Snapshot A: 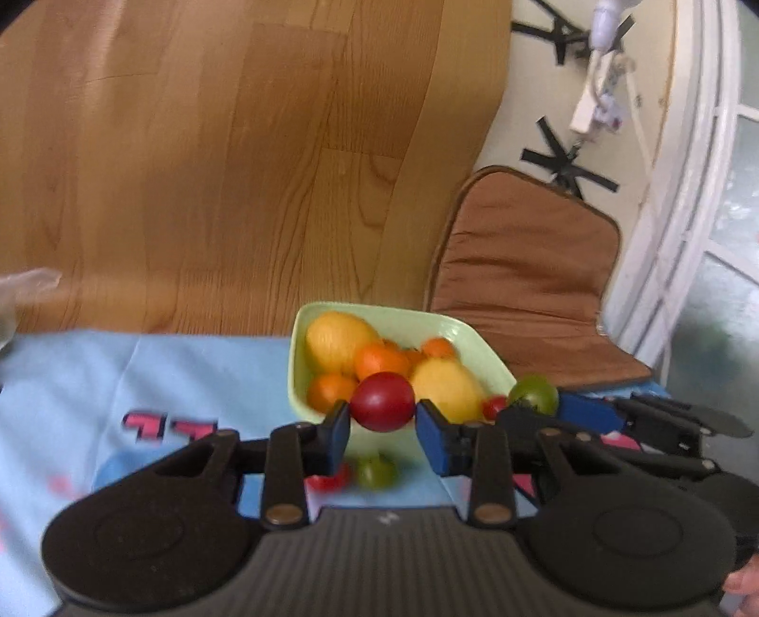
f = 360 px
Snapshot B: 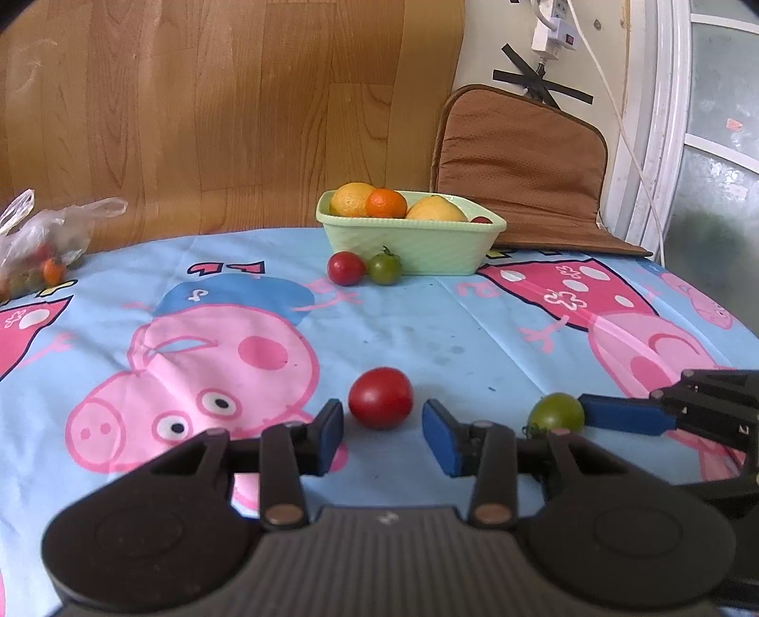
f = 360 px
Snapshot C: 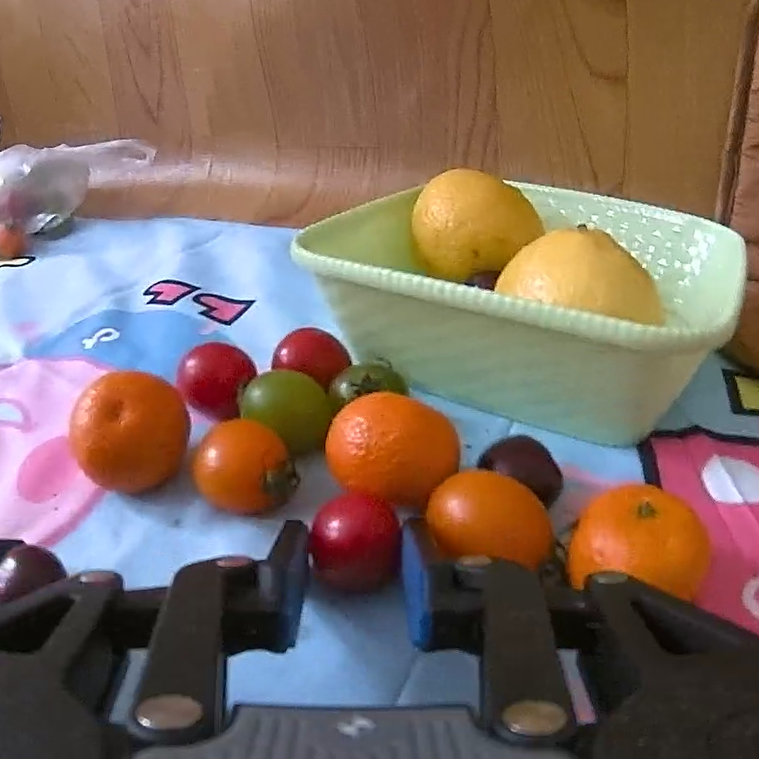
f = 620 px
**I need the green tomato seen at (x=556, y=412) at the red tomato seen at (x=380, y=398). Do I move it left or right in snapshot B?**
left

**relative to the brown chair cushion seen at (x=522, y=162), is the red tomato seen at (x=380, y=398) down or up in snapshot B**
down

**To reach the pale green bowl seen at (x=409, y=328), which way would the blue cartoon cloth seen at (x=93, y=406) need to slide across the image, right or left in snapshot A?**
right

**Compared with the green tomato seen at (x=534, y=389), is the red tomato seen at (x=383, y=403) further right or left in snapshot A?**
left

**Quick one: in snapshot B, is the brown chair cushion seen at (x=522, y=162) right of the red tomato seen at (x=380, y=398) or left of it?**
right

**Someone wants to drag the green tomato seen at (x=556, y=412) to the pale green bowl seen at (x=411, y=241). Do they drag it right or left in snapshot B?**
left

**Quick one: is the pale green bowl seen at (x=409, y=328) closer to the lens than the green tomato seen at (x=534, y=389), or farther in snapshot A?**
farther

